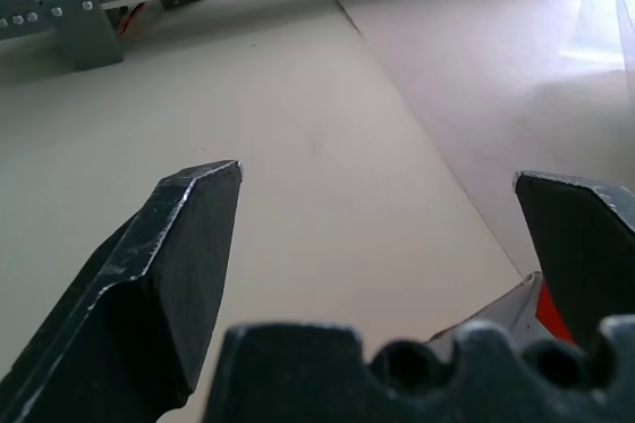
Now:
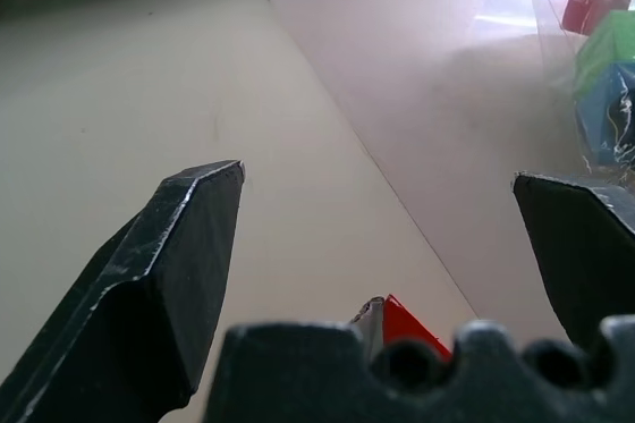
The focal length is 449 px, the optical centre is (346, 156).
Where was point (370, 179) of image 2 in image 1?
[457, 203]
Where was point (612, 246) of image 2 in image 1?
on the gripper
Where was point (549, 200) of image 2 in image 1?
on the gripper
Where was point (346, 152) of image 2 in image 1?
[435, 176]
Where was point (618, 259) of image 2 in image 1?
on the gripper
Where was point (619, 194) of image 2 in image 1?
on the gripper
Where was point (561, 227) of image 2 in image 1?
on the gripper
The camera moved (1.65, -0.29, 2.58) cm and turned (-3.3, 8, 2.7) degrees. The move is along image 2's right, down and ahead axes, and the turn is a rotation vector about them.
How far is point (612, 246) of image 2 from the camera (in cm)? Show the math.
Match in image 1: it moves with the camera, so can't triangulate
Depth ~ 6.7 cm
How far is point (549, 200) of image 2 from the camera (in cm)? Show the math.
Match in image 1: it moves with the camera, so can't triangulate
Depth ~ 8.7 cm
